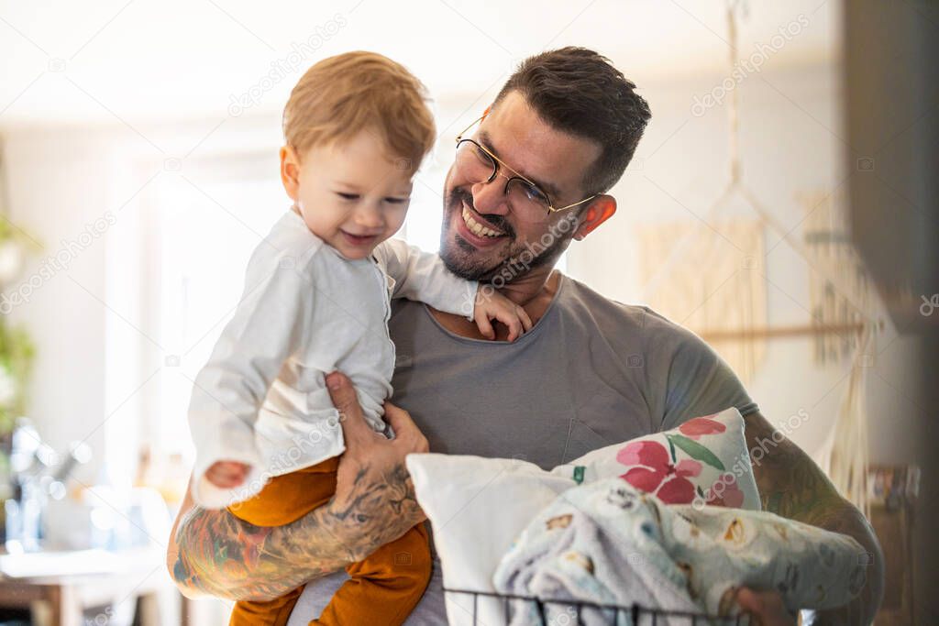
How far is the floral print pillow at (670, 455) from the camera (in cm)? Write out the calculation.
Edge pixels: (551, 471), (744, 431)
Actual span ≈ 18.2 cm
Span in the image = sqrt((744 - 551)^2 + (471 - 431)^2) = 197 px
Focal length ≈ 910 px
Depth = focal length * actual span / span in the image = 910 * 18.2 / 197 = 84.1 cm
